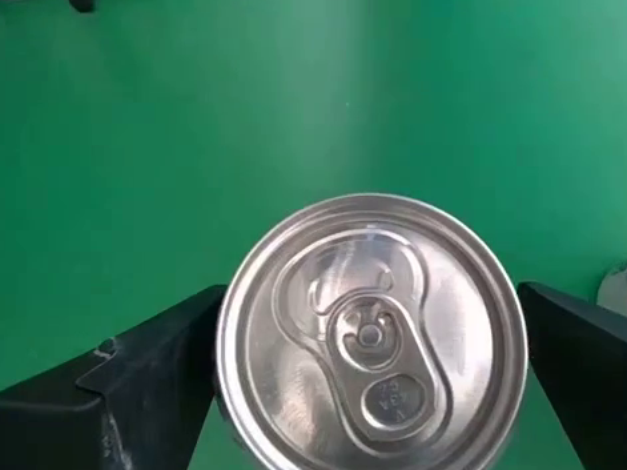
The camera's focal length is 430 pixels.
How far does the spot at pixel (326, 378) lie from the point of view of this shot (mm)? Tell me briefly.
The spot at pixel (326, 378) is at a depth of 86 millimetres.
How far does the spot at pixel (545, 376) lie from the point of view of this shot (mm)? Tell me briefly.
The spot at pixel (545, 376) is at a depth of 96 millimetres.
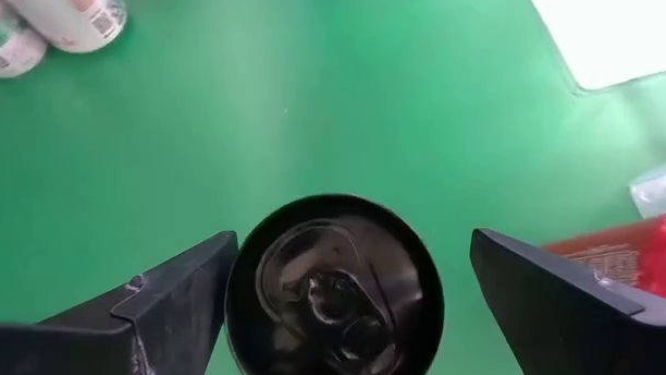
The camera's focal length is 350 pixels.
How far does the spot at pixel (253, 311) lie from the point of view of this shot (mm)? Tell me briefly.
The spot at pixel (253, 311) is at a depth of 86 millimetres.
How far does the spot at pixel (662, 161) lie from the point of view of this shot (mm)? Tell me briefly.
The spot at pixel (662, 161) is at a depth of 271 millimetres.
